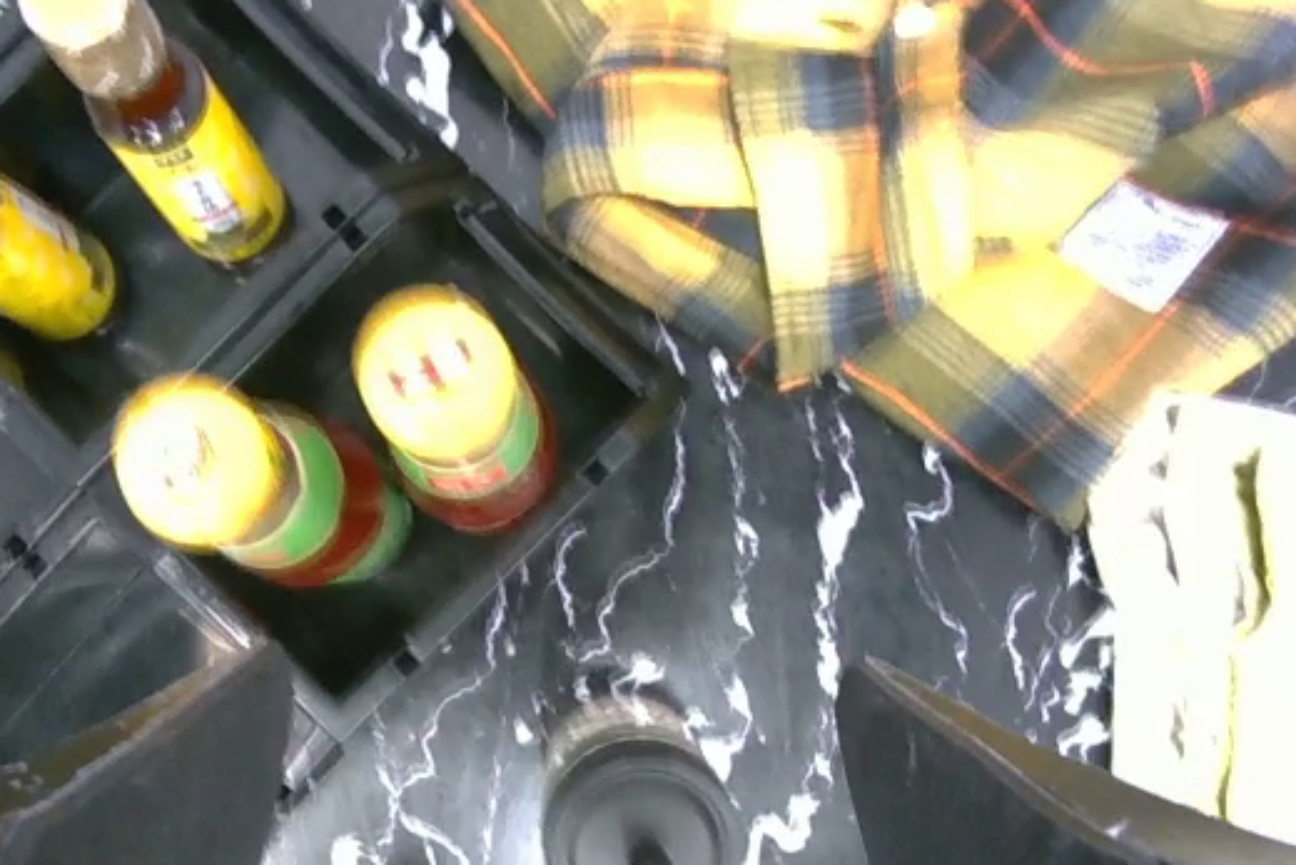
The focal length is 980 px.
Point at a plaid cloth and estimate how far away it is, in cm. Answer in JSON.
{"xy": [823, 153], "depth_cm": 36.0}
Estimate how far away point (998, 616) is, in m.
0.406
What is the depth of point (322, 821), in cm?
40.6
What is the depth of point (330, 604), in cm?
40.0
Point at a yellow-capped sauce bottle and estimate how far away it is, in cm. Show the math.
Location: (160, 110)
Edges: (103, 136), (201, 62)
Size in the image = √((201 - 103)² + (136 - 62)²) = 123 px
Physical size ≈ 3.7 cm
Distance = focal length · physical size / size in the image = 980 · 3.7 / 123 = 29.5 cm
